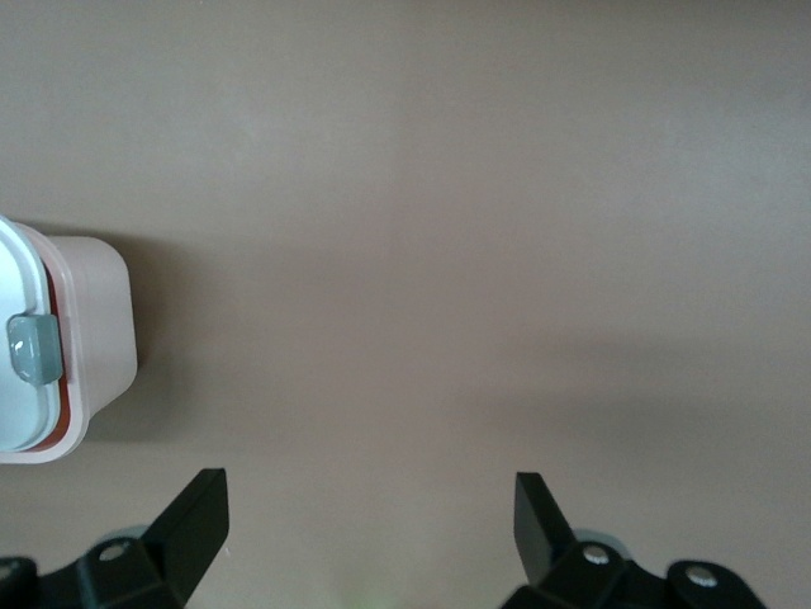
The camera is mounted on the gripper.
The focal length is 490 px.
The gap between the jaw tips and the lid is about 0.42 m.
